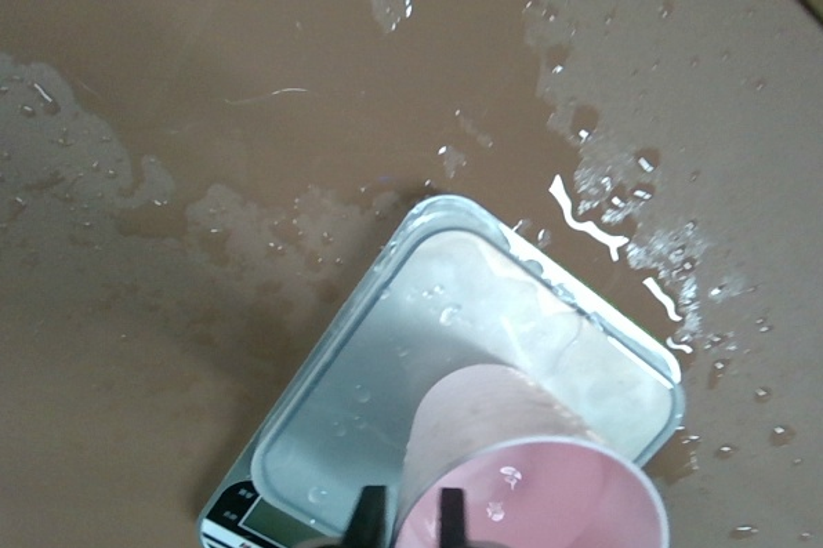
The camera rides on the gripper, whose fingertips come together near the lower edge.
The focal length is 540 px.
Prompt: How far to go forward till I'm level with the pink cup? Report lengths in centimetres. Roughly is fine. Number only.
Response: 4

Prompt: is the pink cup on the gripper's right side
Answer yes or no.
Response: Yes.

